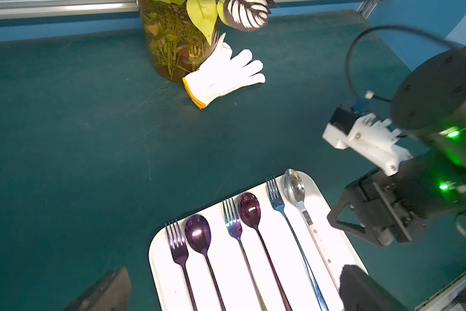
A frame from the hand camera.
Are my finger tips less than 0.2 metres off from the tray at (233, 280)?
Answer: No
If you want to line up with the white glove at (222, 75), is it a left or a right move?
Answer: Left
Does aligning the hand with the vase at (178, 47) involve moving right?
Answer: No
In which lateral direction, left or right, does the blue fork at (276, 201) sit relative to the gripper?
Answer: Right
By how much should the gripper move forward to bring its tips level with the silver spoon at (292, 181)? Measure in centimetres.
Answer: 26.1 centimetres
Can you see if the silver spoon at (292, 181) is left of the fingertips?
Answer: No
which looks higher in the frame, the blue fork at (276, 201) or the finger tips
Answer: The blue fork at (276, 201)
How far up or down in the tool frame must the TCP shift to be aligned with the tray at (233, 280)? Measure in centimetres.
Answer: 22.7 centimetres down
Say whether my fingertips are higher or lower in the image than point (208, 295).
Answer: Higher
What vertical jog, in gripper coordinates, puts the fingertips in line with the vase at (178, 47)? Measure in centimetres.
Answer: 5.2 centimetres up
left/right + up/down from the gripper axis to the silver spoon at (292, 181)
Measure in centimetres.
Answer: 10.3 centimetres right; 14.7 centimetres down
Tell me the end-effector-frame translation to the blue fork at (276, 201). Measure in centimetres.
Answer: 7.4 centimetres right; 17.0 centimetres down; 23.8 centimetres forward
